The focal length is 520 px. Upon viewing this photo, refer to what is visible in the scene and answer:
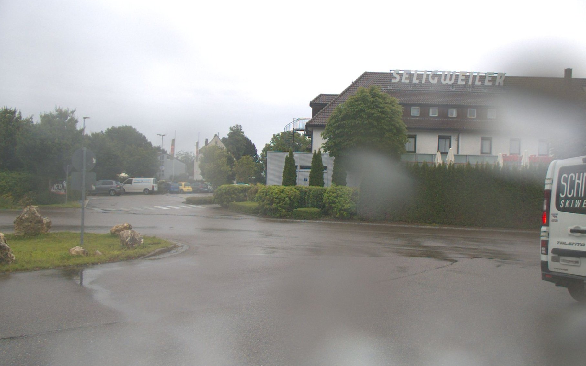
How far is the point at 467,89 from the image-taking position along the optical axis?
5077 cm

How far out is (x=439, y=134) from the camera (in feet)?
155

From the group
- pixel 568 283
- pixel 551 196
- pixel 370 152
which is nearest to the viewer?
pixel 568 283

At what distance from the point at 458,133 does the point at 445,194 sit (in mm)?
23451

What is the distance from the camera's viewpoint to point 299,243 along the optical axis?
1520 cm

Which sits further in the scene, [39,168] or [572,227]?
[39,168]

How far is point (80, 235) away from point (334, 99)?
3863 cm

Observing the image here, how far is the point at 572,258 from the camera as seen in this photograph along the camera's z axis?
21.6 ft

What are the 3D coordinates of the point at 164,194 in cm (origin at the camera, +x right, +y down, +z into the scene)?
(-1686, 140, 6892)

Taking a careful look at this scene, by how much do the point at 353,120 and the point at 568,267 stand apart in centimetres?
2451

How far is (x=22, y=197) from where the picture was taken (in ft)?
122

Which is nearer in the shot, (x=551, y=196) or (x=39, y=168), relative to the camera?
(x=551, y=196)

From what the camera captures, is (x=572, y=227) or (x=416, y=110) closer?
(x=572, y=227)

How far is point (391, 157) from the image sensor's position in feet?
104

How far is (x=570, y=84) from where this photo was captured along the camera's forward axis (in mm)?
50794

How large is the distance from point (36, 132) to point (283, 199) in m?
18.4

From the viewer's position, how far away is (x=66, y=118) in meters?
37.6

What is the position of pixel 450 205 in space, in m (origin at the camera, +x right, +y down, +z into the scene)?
(7.73, 1.04, 25.45)

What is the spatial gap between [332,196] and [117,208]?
599 inches

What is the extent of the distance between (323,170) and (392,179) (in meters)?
13.9

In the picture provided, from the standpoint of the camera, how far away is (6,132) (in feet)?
128

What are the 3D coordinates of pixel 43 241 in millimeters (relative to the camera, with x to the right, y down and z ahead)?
(-7362, 1653, 15642)

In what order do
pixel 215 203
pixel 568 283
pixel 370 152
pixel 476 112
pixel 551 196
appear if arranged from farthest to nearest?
pixel 476 112 > pixel 215 203 > pixel 370 152 > pixel 551 196 > pixel 568 283
